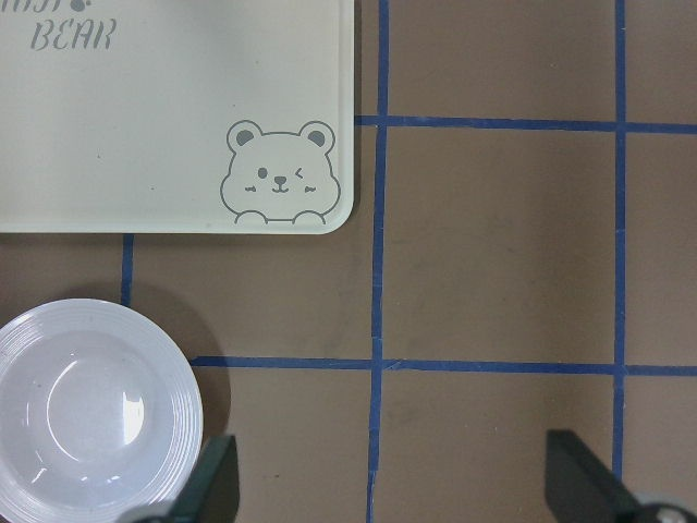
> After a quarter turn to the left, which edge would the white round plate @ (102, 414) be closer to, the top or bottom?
bottom
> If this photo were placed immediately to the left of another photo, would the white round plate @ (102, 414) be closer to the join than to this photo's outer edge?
no
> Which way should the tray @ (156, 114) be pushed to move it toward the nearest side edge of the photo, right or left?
left
